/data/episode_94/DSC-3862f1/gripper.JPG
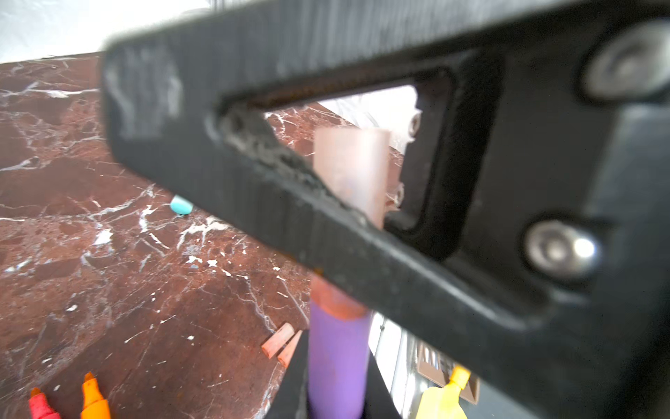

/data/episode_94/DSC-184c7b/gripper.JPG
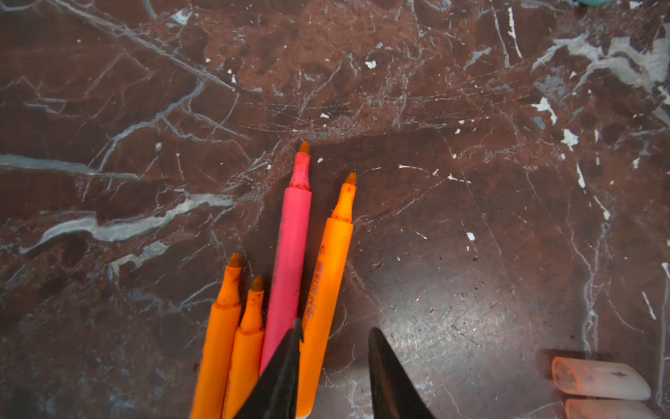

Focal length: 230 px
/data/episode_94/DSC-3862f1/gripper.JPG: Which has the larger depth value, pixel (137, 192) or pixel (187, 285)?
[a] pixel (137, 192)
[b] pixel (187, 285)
[a]
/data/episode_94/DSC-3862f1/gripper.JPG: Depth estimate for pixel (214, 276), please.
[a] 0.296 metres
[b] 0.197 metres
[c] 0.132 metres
[a]
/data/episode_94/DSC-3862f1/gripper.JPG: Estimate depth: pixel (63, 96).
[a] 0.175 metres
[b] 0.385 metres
[b]
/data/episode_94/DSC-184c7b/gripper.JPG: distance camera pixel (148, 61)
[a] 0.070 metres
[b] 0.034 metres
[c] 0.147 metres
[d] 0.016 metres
[c]
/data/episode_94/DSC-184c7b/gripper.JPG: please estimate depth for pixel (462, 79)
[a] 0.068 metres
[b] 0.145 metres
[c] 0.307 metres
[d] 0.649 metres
[b]
